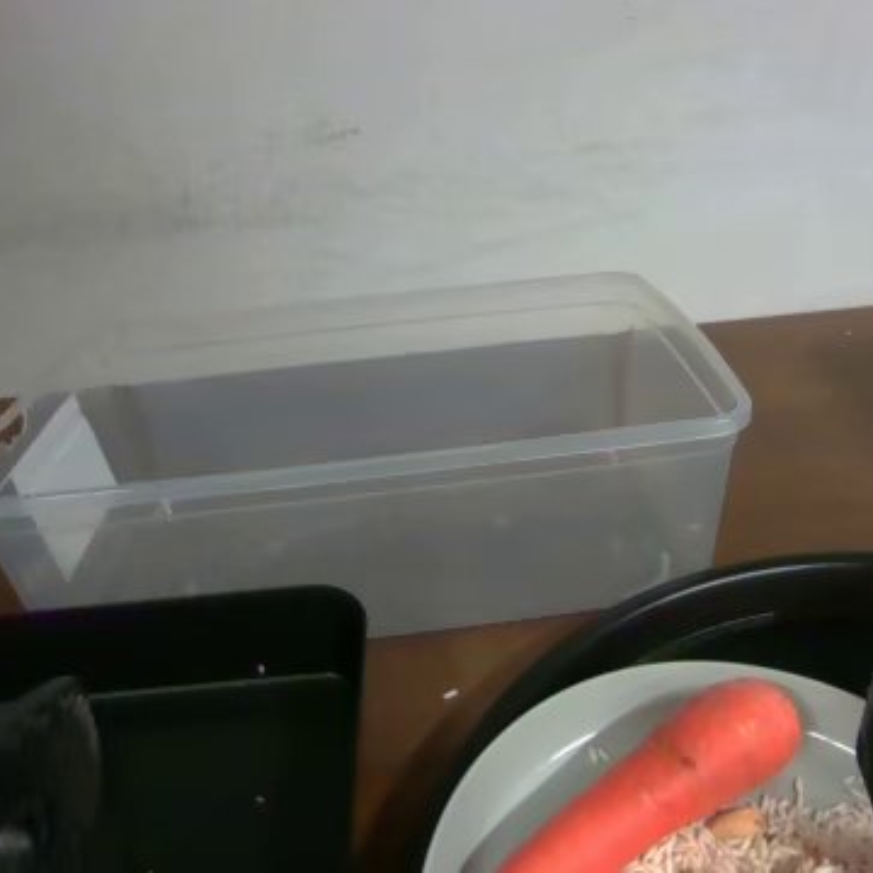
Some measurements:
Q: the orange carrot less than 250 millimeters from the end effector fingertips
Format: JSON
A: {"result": true}
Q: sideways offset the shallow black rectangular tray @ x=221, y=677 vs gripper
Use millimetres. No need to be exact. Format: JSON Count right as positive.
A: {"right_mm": -112}
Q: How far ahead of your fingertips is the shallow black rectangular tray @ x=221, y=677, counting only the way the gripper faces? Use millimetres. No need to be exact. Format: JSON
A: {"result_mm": 184}
